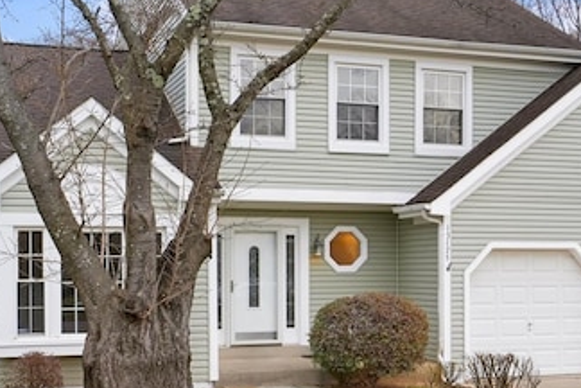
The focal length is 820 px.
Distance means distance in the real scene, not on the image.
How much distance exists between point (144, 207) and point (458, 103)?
10.5 meters

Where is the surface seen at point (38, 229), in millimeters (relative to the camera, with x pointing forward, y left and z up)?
(11415, 3502, -491)

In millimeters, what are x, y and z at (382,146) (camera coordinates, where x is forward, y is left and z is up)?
(14533, -1625, 826)

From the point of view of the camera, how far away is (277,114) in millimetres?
14161

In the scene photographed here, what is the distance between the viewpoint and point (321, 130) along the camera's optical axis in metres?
14.3

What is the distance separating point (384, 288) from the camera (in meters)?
14.9

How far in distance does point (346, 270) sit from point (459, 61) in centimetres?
428

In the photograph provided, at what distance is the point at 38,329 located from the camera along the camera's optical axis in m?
11.4

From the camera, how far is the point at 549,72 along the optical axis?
1564cm

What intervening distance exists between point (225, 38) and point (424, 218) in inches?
173

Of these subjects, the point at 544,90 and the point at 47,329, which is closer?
the point at 47,329

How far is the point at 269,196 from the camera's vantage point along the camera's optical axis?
45.2 feet

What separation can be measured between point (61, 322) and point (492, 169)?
7.19m

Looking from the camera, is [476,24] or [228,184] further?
[476,24]

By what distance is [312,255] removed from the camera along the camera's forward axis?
14.7m

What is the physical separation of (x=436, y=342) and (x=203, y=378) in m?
3.90

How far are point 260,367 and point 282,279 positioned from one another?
7.54ft

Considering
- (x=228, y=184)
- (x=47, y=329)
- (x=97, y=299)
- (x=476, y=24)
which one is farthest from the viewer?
(x=476, y=24)

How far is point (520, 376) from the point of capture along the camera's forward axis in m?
9.73

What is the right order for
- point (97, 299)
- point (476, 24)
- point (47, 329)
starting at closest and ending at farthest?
1. point (97, 299)
2. point (47, 329)
3. point (476, 24)

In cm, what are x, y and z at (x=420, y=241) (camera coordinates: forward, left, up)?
(1417, -225, -83)

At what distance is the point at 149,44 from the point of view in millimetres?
6416

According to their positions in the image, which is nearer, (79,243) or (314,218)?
(79,243)
